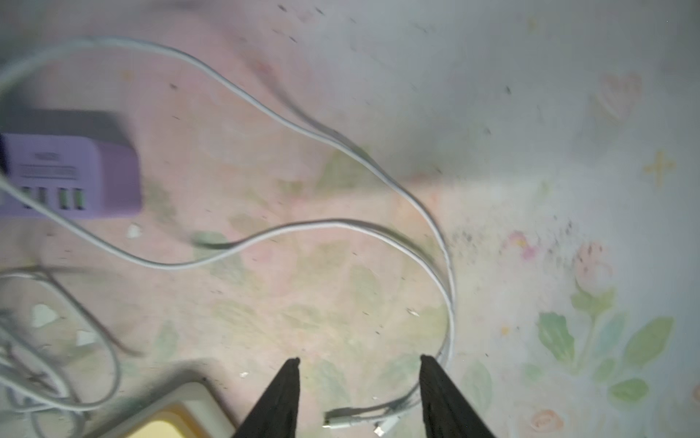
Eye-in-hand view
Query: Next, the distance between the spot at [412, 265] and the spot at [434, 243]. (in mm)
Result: Around 24 millimetres
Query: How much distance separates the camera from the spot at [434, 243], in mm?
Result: Around 201 millimetres
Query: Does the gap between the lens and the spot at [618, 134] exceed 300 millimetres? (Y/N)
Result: N
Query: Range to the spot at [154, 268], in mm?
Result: Around 195 millimetres
